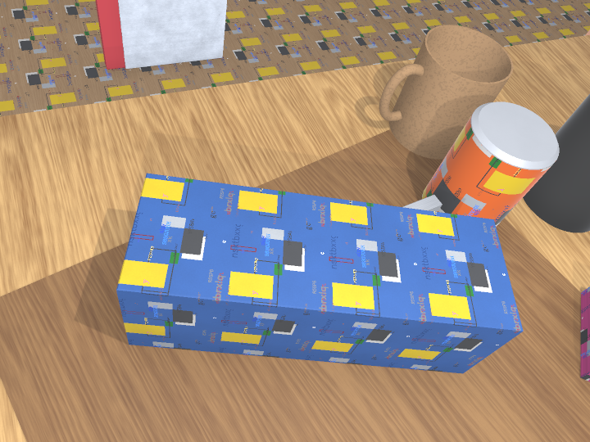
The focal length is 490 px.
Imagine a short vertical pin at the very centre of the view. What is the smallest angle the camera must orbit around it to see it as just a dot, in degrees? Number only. 37
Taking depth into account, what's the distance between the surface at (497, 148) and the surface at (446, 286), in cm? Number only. 12
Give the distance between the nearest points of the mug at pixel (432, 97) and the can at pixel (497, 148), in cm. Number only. 3
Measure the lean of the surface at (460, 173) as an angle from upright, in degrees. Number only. 0
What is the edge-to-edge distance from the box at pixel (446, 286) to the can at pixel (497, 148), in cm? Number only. 4
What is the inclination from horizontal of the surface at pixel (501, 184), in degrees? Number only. 90
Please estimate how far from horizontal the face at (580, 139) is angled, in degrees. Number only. 90
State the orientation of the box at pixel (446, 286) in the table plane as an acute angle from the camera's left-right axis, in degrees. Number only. 1
